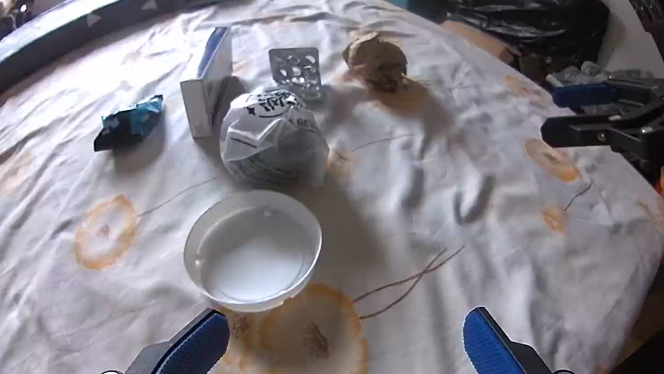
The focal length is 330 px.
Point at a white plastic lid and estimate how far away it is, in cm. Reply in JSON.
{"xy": [253, 247], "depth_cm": 22.5}
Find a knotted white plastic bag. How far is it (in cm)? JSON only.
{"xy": [273, 137], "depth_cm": 22.5}
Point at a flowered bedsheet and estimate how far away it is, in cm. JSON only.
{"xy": [449, 177], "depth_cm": 28.1}
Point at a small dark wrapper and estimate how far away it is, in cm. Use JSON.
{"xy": [130, 129], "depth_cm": 27.5}
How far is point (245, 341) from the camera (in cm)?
18.5
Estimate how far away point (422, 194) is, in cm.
26.6
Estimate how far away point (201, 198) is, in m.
0.252
